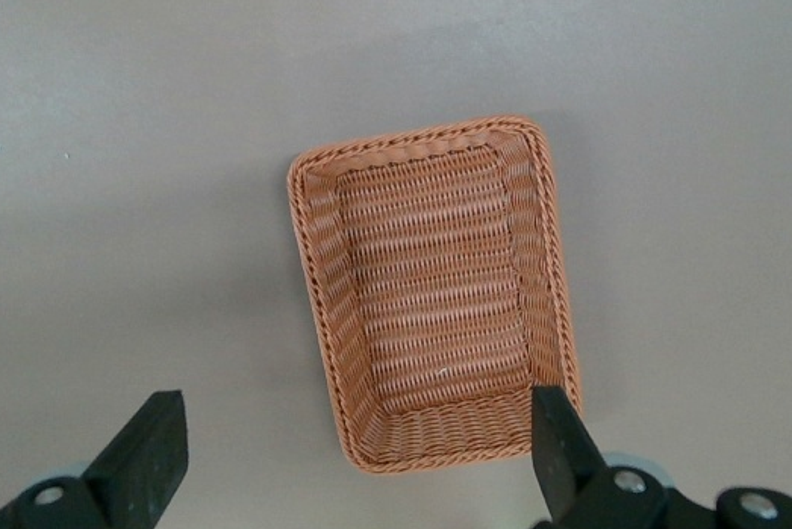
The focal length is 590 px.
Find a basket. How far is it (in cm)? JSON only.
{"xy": [427, 231], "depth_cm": 60.8}
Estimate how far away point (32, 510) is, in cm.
9.9
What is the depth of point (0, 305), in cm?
64.2
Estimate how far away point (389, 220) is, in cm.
60.8
